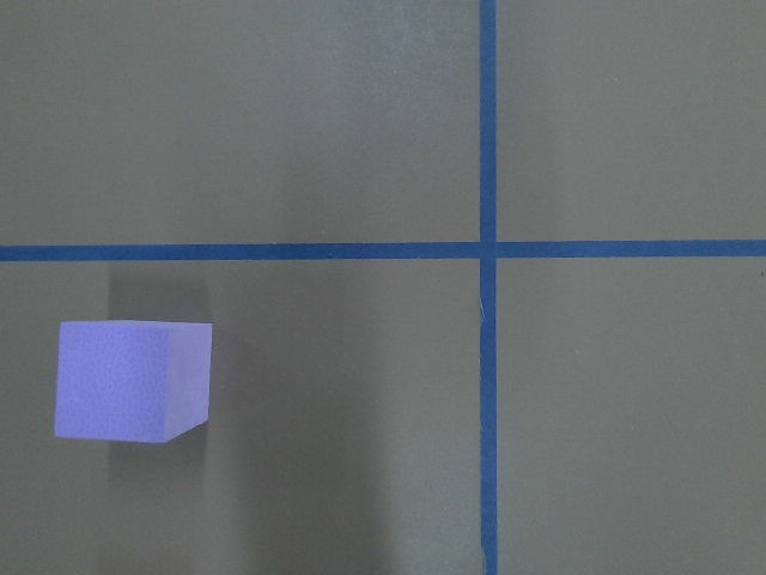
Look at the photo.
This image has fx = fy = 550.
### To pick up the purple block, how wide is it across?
83 millimeters

